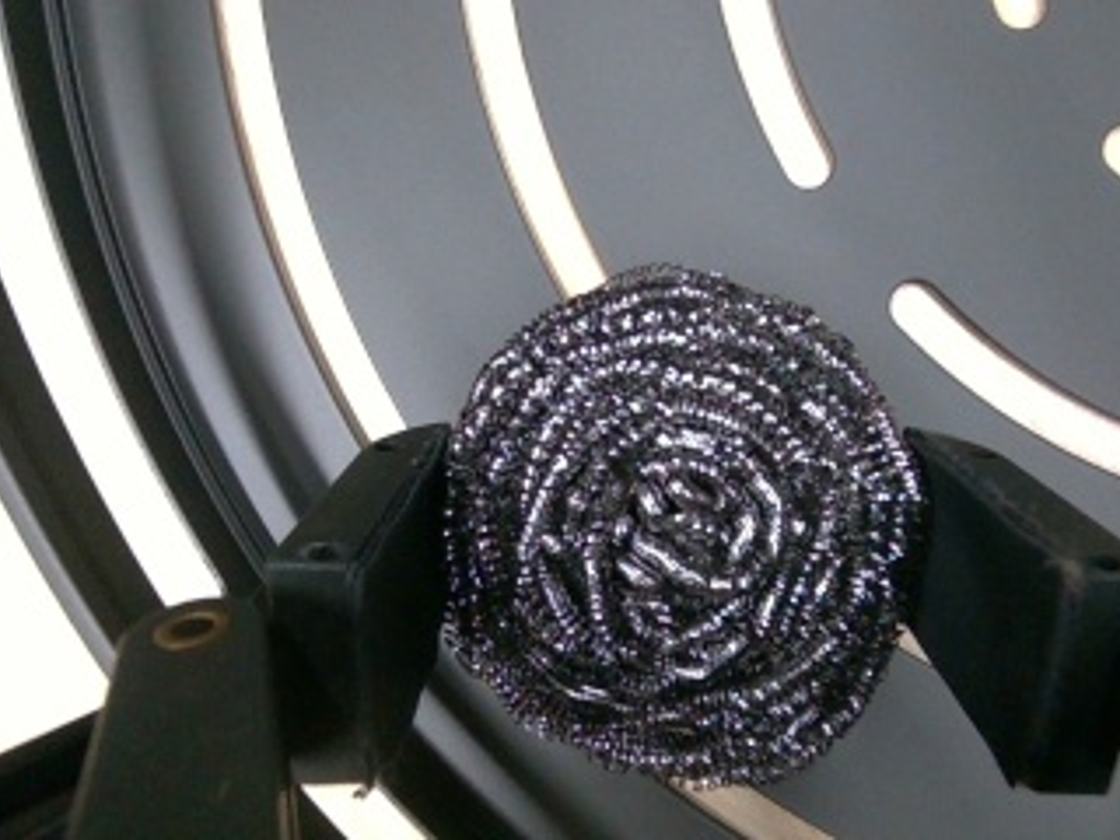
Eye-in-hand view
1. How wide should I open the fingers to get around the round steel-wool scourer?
approx. 5.0 cm
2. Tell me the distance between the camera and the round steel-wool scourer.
approx. 7.5 cm
